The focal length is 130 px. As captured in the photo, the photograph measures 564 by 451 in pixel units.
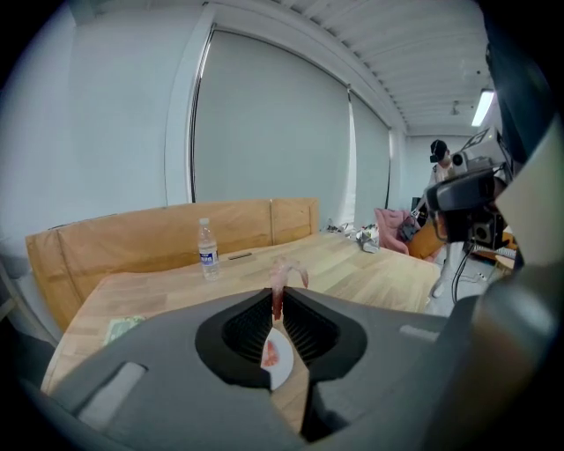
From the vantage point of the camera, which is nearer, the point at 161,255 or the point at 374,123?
the point at 161,255

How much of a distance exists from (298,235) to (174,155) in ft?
2.874

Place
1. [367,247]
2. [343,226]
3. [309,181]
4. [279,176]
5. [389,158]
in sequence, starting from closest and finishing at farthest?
[367,247] → [279,176] → [309,181] → [343,226] → [389,158]

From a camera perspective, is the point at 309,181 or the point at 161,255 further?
the point at 309,181

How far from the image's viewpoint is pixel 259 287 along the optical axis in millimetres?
421

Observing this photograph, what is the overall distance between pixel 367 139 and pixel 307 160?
1.501 meters

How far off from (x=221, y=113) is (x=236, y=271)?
99.6 cm

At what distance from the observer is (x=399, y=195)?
2.554 metres

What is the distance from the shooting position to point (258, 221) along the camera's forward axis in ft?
2.486

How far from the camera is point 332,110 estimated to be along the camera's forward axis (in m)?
1.236

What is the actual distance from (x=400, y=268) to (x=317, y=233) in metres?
0.605

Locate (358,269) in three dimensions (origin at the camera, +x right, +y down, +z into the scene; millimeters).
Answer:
(322, 193, 496)

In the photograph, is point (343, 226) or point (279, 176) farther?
point (343, 226)

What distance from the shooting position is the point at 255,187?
3.194 ft

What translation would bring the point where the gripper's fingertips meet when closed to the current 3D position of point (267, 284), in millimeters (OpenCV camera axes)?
(-56, 158, 331)

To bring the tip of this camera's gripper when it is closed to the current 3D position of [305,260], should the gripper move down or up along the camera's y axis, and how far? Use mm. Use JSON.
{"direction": "down", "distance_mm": 117}

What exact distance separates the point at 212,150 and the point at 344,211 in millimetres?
1657

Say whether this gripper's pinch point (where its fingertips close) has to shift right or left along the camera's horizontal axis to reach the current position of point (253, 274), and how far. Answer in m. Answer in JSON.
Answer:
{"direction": "left", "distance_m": 0.118}

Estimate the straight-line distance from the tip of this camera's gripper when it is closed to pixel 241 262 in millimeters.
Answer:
533

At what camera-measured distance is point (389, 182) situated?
2633 millimetres

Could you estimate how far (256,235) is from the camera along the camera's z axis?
2.512ft

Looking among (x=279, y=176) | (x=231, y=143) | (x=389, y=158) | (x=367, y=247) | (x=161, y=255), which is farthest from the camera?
(x=389, y=158)

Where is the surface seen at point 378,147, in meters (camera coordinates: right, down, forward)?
(1.900, -1.498, 2.047)

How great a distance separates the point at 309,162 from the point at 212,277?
123.2 centimetres

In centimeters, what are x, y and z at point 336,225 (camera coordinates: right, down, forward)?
(72.1, 1.4, 167.1)

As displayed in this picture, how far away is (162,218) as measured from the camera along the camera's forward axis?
486 millimetres

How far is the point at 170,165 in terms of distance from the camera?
0.490 m
